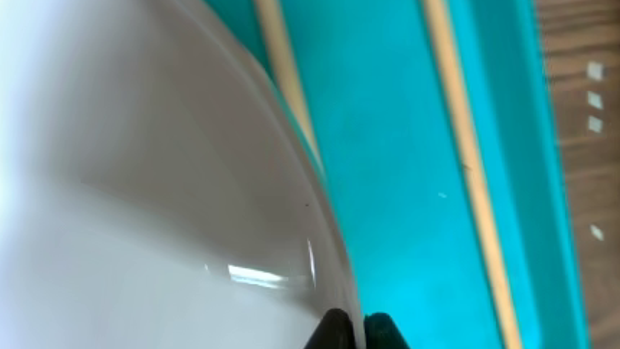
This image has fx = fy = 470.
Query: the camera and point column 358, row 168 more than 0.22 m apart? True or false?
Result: false
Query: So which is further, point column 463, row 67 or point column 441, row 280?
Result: point column 441, row 280
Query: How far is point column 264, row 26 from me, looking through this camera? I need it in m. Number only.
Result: 0.146
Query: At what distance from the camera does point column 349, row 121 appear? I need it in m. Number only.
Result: 0.159
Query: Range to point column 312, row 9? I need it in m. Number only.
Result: 0.146
